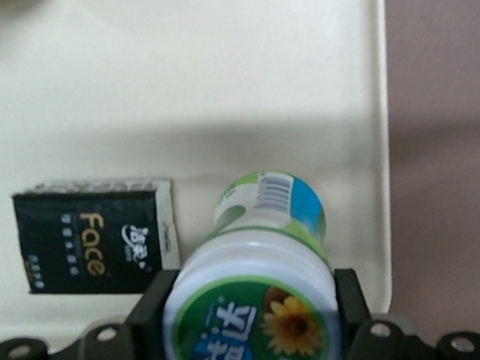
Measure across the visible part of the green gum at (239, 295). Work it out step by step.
True size ≈ 4.9 cm
Edge pixels: (165, 307), (333, 281)
Size in pixels = √((333 − 165)² + (307 − 281)²) = 170 px
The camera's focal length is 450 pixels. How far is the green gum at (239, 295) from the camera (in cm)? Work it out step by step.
Depth = focal length × true size / size in pixels = 450 × 4.9 / 170 = 13.0 cm
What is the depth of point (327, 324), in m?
0.125
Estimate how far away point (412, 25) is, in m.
0.213
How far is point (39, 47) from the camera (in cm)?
22.5
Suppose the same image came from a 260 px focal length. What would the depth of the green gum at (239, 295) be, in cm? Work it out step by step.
Depth = focal length × true size / size in pixels = 260 × 4.9 / 170 = 7.5 cm
